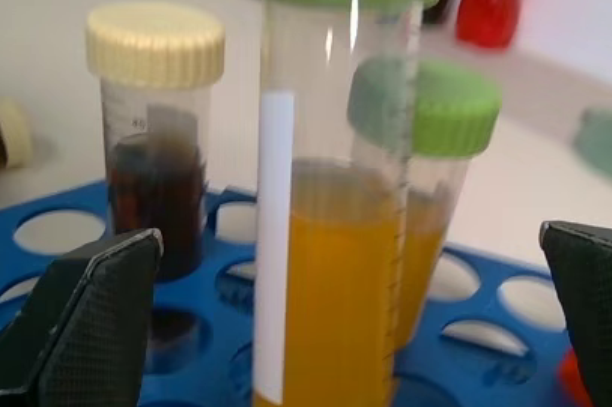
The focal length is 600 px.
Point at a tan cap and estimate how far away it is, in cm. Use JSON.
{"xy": [164, 45], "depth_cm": 14.8}
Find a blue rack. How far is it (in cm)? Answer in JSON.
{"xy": [468, 397], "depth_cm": 17.0}
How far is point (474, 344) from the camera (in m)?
0.20
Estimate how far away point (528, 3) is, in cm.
61.5
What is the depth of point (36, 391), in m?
0.06
